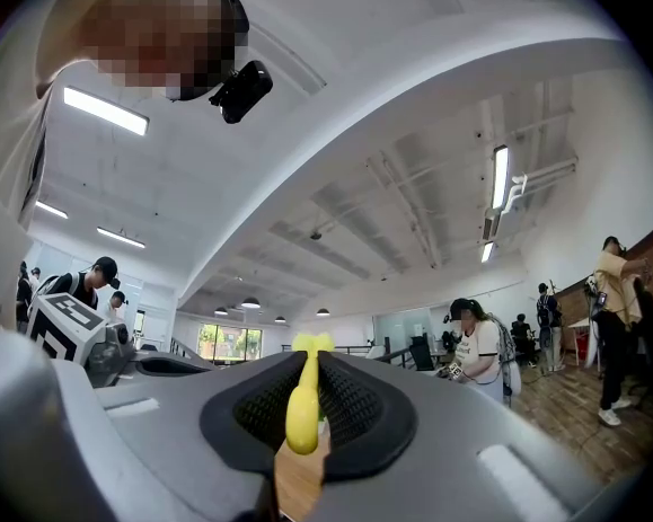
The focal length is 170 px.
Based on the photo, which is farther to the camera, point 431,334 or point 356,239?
point 431,334

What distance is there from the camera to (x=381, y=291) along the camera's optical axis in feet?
20.082

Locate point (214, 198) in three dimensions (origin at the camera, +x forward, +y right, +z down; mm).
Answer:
(2600, -1986, -1138)

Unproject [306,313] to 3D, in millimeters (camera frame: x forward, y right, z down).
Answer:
(7479, -906, 2414)

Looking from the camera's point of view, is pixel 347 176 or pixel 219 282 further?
pixel 219 282

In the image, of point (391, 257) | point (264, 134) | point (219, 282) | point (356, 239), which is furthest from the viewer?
point (219, 282)

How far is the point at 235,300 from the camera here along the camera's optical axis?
679.3cm

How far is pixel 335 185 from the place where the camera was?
8.956 ft

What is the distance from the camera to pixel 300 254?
4743 mm

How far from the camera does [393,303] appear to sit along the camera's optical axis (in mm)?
5756

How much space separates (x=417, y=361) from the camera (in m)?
2.505

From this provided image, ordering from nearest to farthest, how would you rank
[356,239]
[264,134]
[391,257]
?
[264,134] < [356,239] < [391,257]

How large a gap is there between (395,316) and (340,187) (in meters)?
5.566

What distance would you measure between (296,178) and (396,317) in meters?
6.715

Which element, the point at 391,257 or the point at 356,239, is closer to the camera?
the point at 356,239

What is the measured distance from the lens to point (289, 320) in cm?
810.2

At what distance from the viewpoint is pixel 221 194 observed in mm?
2545

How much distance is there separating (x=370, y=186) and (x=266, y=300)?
6217mm

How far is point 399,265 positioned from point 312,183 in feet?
16.863

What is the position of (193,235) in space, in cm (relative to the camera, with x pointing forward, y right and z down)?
(336.0, -315.9, -64.5)

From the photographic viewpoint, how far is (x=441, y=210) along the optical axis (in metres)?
3.016

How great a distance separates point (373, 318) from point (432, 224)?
416.5 cm

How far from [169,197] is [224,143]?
1.776 m
